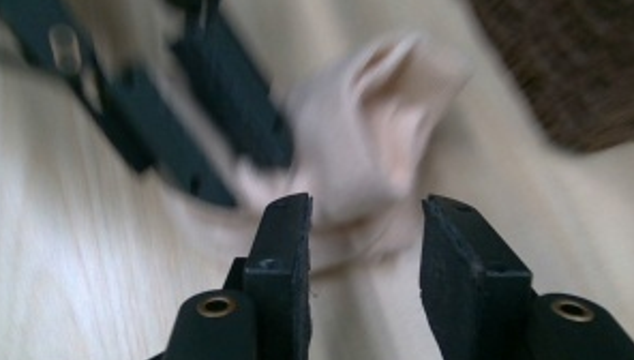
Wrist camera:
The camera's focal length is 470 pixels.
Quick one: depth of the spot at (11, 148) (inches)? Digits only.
5.9
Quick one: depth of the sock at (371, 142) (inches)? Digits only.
3.9
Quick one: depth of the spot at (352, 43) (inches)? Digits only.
7.0
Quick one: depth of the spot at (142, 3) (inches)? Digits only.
7.1
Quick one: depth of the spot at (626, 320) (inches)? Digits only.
5.4
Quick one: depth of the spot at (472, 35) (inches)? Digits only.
7.2
